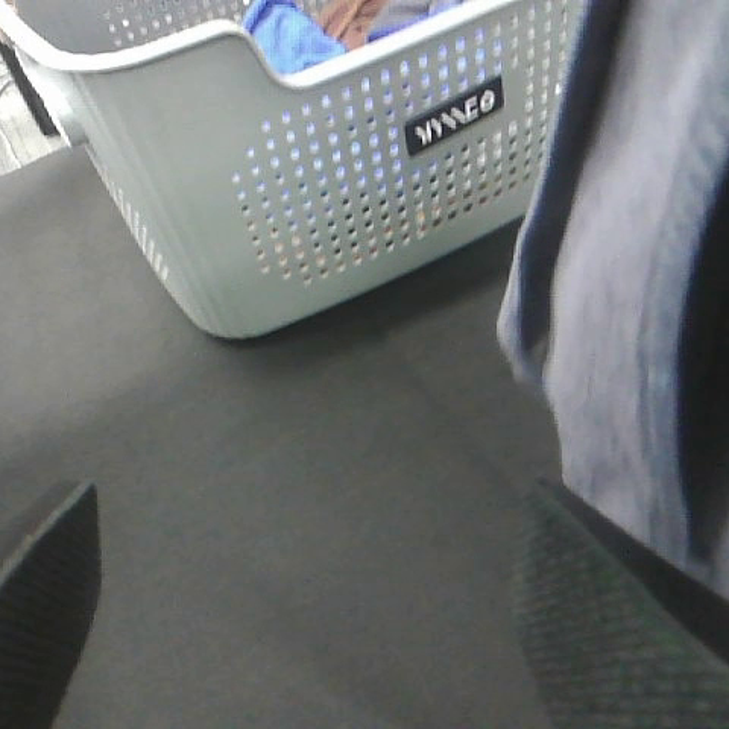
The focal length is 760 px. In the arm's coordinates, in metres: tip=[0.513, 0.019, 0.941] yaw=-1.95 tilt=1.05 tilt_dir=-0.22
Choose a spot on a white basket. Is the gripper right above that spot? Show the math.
White basket: pixel (275, 196)
Where the gripper would land: below the picture
Gap right in the picture ≈ -0.044 m
Gap up in the picture ≈ 0.238 m
Picture right, in the arm's axes = (cos(yaw), sin(yaw)) = (cos(-1.95), sin(-1.95)) = (-0.370, -0.929)
Picture up, in the arm's axes = (-sin(yaw), cos(yaw)) = (0.929, -0.370)
Move = gap right * picture right + gap up * picture up = -0.044 * (-0.370, -0.929) + 0.238 * (0.929, -0.370) = (0.237, -0.047) m
Target = tip + move = (0.513, 0.019) + (0.237, -0.047) = (0.750, -0.028) m
Length of the move = sqrt(0.237^2 + (-0.047)^2) = 0.242 m
Lined up (within 0.02 m)? 0.242 >= 0.02, so no
